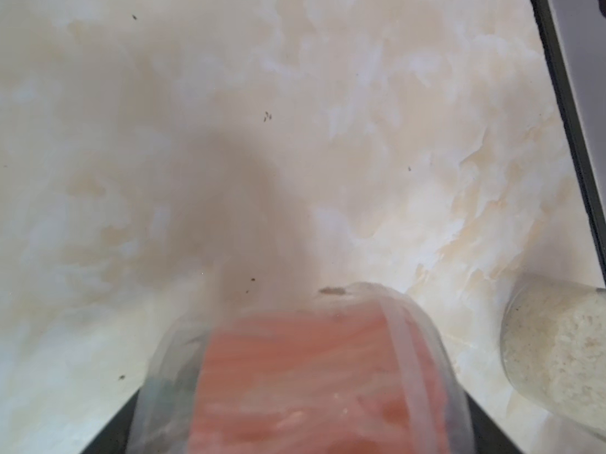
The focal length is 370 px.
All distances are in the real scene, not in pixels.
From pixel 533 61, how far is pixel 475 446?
0.217 m

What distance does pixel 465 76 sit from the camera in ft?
0.643

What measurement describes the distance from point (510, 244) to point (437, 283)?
0.181ft

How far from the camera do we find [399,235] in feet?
0.607

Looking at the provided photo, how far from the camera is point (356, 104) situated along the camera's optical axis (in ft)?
0.565

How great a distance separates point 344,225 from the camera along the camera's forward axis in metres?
0.173

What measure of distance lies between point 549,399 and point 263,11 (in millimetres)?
224

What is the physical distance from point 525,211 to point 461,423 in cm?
17.5

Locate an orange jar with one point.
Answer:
[315, 370]

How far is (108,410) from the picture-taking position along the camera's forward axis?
5.60 inches

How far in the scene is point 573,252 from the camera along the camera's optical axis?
0.764 ft

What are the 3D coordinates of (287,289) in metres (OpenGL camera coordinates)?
(-0.007, -0.025, -0.165)

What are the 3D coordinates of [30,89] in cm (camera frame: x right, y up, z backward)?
(-9.7, 4.6, -12.6)

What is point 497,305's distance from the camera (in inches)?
8.32

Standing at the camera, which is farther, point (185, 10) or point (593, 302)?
point (593, 302)

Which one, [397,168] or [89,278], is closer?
[89,278]

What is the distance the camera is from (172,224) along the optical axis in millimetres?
146
